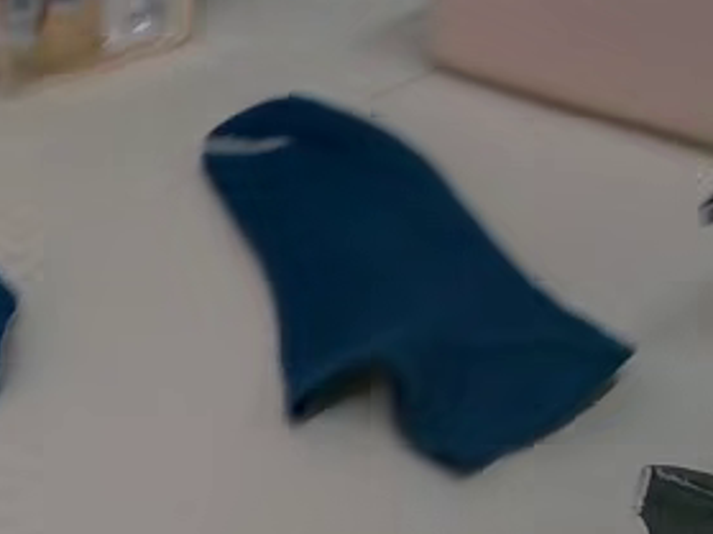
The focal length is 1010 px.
[INFO] pixel (466, 24) depth: 47.5 cm.
[INFO] nearest pick (pixel (72, 415), pixel (287, 205)): Pixel (72, 415).
[INFO] camera depth of pixel (218, 402): 27.0 cm.
